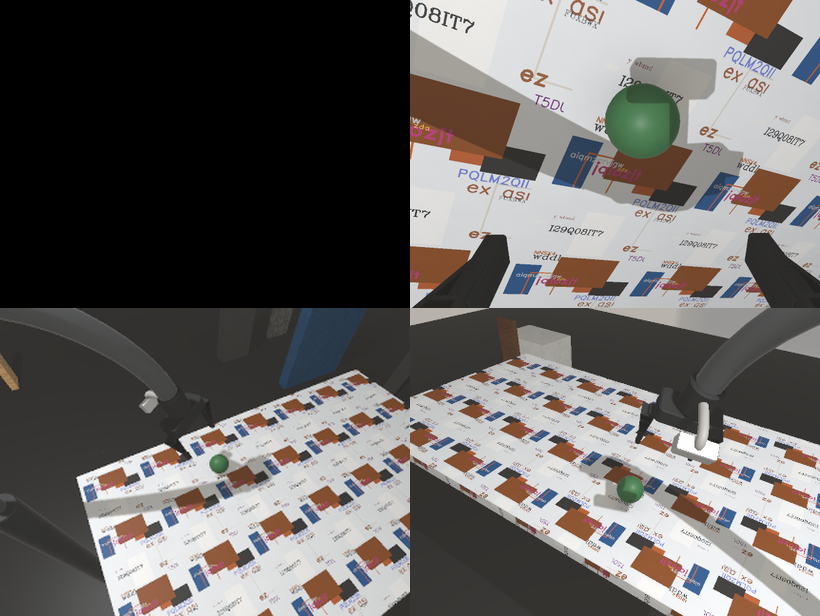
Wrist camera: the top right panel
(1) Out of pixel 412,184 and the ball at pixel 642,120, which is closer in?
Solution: the ball at pixel 642,120
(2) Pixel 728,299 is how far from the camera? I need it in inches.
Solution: 21.4 inches
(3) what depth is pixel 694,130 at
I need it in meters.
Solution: 0.312 meters
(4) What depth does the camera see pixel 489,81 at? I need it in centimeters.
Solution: 23.6 centimeters
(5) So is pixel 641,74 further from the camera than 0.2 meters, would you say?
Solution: yes
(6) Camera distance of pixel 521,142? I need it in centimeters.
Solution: 27.2 centimeters
